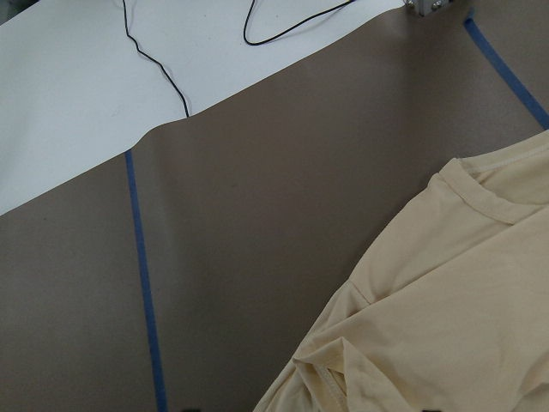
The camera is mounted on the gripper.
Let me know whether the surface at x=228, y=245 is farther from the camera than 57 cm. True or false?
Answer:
false
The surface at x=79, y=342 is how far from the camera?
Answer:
around 40.9 cm
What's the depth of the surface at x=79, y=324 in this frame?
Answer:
around 41.8 cm
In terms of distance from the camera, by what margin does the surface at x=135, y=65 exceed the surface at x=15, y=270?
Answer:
around 24.5 cm
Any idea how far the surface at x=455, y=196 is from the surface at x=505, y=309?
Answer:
around 9.3 cm
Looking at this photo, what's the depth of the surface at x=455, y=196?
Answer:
around 32.3 cm
